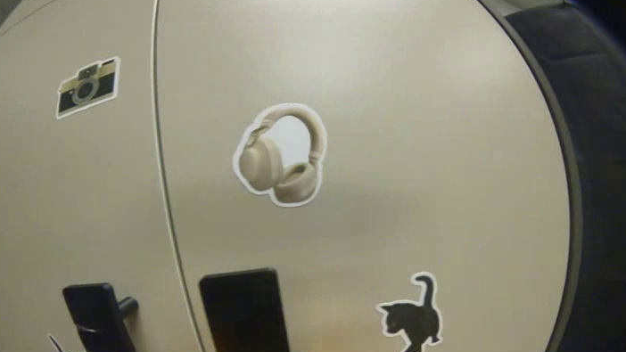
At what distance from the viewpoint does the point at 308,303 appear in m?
0.126

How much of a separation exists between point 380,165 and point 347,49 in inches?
3.00

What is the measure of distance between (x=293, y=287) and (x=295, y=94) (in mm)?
108

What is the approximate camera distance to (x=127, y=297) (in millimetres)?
115

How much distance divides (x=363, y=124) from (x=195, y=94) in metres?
0.086

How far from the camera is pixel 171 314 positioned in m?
0.118

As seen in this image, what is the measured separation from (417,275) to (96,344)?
0.538 feet

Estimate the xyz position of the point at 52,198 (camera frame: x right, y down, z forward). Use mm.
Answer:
(-155, 4, 120)

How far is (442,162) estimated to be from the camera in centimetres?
14.3

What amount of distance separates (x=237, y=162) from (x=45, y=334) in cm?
20.2

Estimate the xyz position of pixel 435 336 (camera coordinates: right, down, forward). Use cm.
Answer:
(7.7, 9.9, 13.1)

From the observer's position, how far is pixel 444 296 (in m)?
0.134

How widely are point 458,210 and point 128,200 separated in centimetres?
17.4

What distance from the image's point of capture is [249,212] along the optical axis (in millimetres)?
129

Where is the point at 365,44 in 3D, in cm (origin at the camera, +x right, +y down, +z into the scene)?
(3.3, -8.8, 14.8)

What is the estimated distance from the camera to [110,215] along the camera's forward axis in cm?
12.2

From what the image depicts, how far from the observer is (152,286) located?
0.391 feet

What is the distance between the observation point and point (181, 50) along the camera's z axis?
0.139 meters
